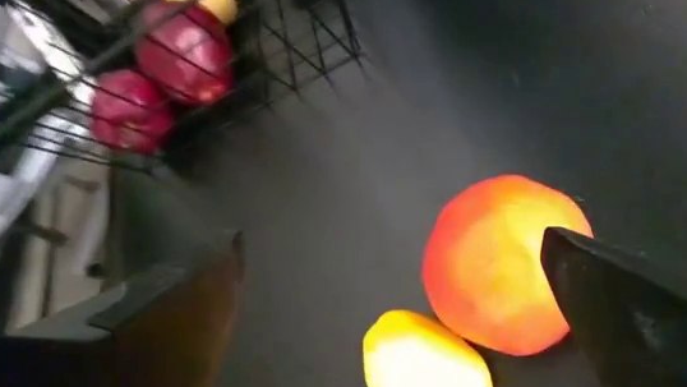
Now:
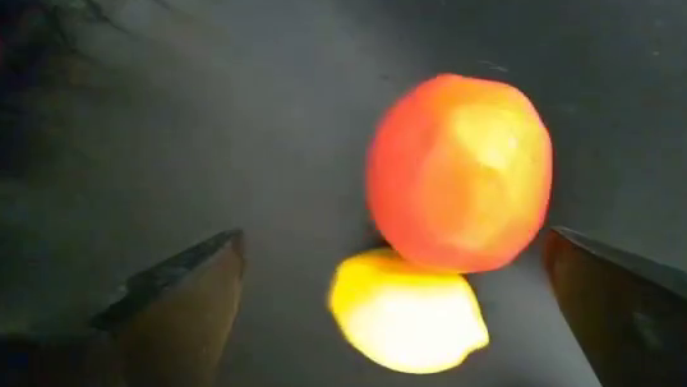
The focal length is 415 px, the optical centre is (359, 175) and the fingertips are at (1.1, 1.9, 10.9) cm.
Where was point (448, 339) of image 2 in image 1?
out of view
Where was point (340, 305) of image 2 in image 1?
[368, 344]
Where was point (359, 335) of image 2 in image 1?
[374, 375]
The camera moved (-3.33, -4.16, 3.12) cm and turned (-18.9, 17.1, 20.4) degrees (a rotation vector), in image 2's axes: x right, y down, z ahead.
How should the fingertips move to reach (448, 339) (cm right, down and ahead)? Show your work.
Match in image 1: out of view, so can't triangulate
Depth by eye ~ 17.5 cm
Right of the camera = (x - centre x) * depth / focal length = (448 - 359) * 17.5 / 415 = 3.8 cm
Down from the camera = (y - centre y) * depth / focal length = (339 - 175) * 17.5 / 415 = 6.9 cm
From the fingertips = (right, down, depth) - fingertips = (3.8, 6.9, 17.5) - (1.1, 1.9, 10.9) = (2.7, 5.0, 6.6) cm
Is that point where the fingertips would close? no
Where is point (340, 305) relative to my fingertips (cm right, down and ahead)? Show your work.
Match in image 1: (368, 344)
Lens distortion: small
Without the rotation = (368, 344) rotated by (18.9, -17.1, -20.4) degrees = (279, 211)
Shift in y = 211 - 305 = -94 px
Pixels from centre = 211 - 175 = 36 px
Depth = (focal length * move down - pixels from centre * move ahead) / shift = (415 * (-4.16) - 36 * 3.12) / (-94) = (-1726.4 - 112.32) / (-94) = -1838.72 / (-94) = 19.6 cm
Right of the camera = (x - centre x) * depth / focal length = (340 - 359) * 19.6 / 415 = -0.9 cm
Down from the camera = (y - centre y) * depth / focal length = (305 - 175) * 19.6 / 415 = 6.1 cm
From the fingertips = (right, down, depth) - fingertips = (-0.9, 6.1, 19.6) - (1.1, 1.9, 10.9) = (-2.0, 4.2, 8.7) cm
Is that point where the fingertips would close? no
